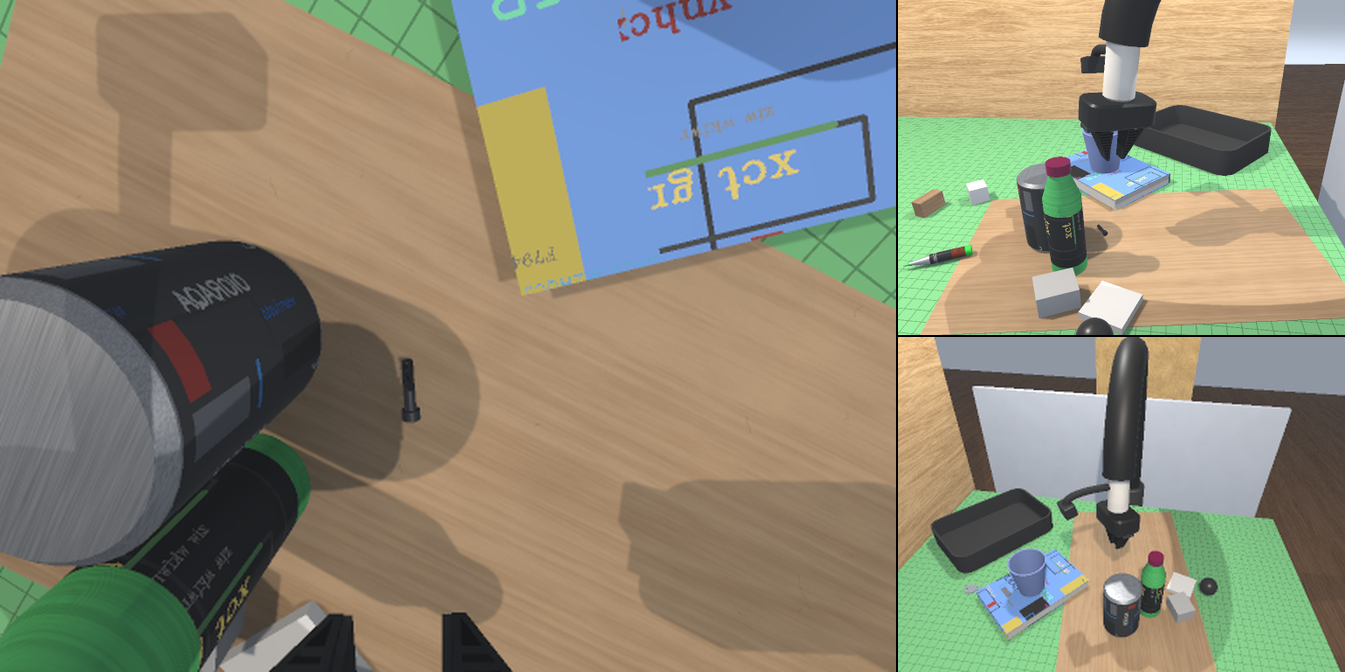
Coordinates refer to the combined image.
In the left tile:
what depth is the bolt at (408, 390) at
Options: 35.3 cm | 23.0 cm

23.0 cm

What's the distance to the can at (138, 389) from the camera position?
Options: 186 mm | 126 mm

126 mm

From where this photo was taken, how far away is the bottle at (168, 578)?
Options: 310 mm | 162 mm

162 mm

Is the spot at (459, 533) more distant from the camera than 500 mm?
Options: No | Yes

No

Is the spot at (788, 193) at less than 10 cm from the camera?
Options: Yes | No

No

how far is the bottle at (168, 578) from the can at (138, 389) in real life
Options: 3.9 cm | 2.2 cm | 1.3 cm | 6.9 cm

6.9 cm

